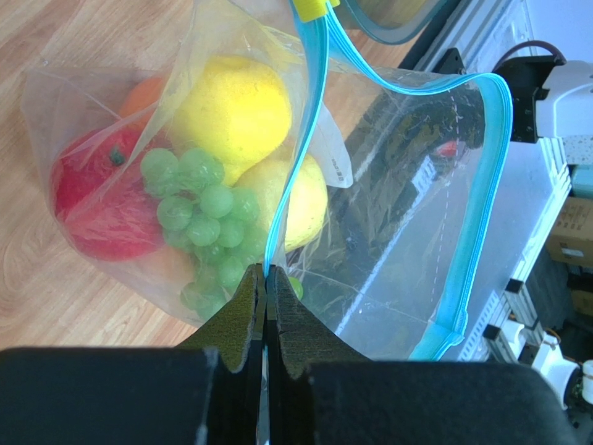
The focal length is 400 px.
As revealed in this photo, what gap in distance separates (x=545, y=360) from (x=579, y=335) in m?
2.94

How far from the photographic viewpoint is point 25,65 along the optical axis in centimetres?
25.2

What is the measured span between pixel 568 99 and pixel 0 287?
505 mm

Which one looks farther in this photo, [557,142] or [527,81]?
[557,142]

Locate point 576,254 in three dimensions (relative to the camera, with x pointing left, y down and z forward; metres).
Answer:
(-2.224, 0.255, 3.331)

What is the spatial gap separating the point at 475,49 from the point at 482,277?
0.39m

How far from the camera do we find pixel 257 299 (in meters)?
0.11

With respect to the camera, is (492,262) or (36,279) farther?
(492,262)

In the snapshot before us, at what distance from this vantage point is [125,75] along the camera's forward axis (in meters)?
0.29

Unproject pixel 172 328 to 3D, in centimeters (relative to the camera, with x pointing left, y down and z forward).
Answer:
(11.4, 9.7, 35.8)

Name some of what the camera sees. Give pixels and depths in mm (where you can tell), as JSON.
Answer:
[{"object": "light-blue zipper", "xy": [297, 177]}, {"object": "red fruit", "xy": [100, 194]}, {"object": "yellow pear", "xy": [235, 107], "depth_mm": 211}]

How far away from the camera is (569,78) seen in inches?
15.81

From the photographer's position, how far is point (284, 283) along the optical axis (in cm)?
12.3

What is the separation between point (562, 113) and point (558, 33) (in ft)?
1.28

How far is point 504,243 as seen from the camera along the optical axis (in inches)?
31.35

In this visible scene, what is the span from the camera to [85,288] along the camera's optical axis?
30.1cm

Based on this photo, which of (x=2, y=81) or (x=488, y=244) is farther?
(x=488, y=244)

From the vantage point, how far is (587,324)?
138.06 inches
